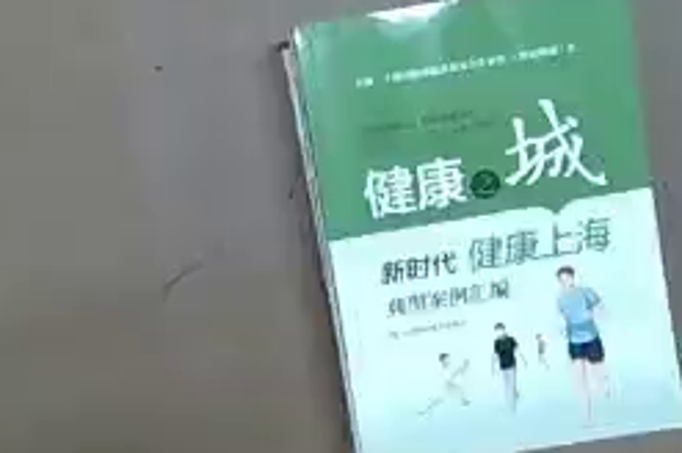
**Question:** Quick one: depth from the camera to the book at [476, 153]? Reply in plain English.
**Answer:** The book at [476, 153] has a depth from the camera of 0.555 meters.

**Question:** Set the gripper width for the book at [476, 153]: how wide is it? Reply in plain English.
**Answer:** In reality, the book at [476, 153] is 0.175 meters wide.

